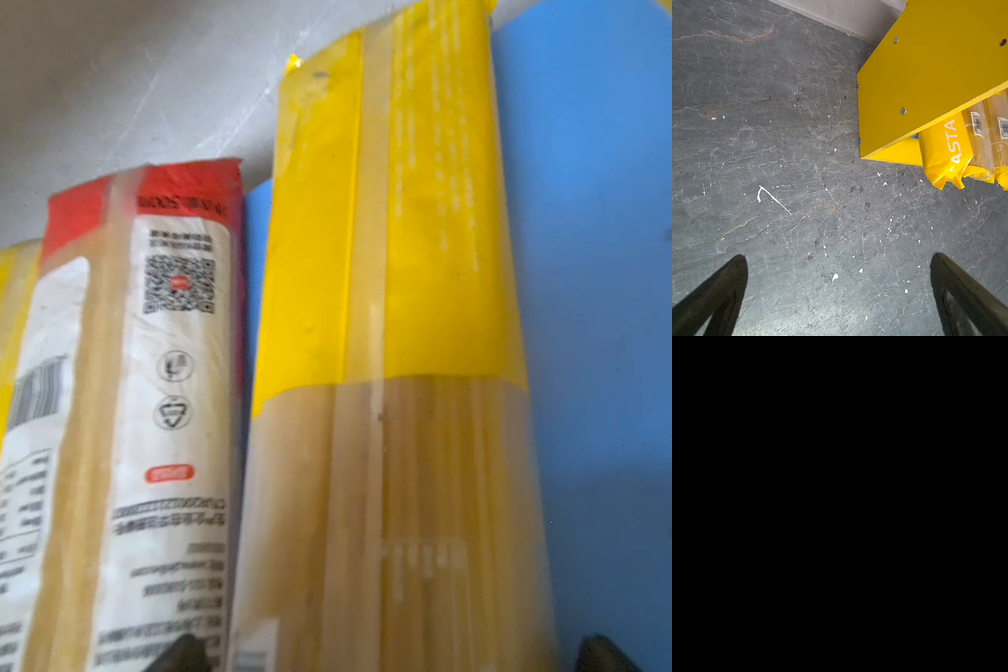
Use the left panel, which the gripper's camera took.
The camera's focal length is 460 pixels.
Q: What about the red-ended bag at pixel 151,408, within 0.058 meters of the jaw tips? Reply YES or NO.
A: NO
